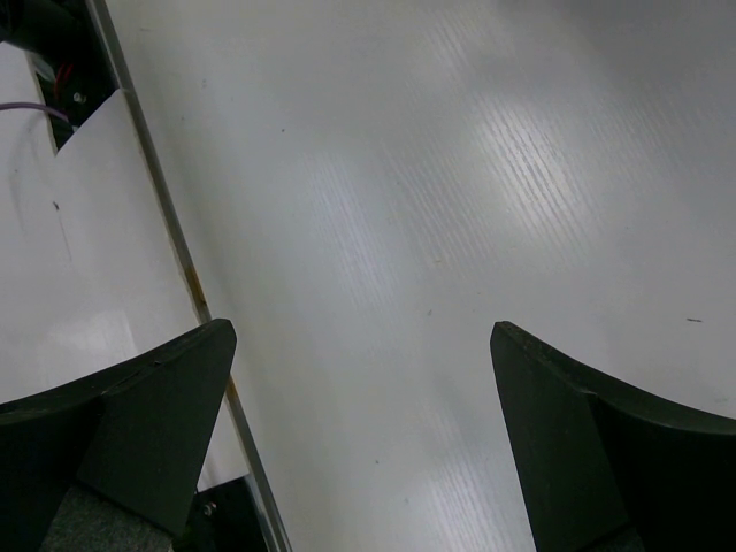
1. Can you tell how far the spot at column 214, row 342 is from the camera? In centimeters, please.
It's 13.3 cm away.
2. How far back from the lens is the spot at column 676, row 40? In centimeters, please.
The spot at column 676, row 40 sits about 26.6 cm away.
3. Depth of the spot at column 418, row 176 from the viewer? In centimeters, please.
33.3 cm or so.
4. Estimate depth: the spot at column 628, row 242. In centimeters, please.
27.5 cm or so.
5. Work out how far the spot at column 81, row 168 is from the camera's viewpoint. In centimeters, please.
Depth: 49.4 cm.
6. For this image, determine the depth of the spot at column 114, row 412. In centimeters, please.
About 8.4 cm.
7. Guess how far the spot at column 416, row 56 is from the lens. In centimeters, please.
Roughly 33.6 cm from the viewpoint.
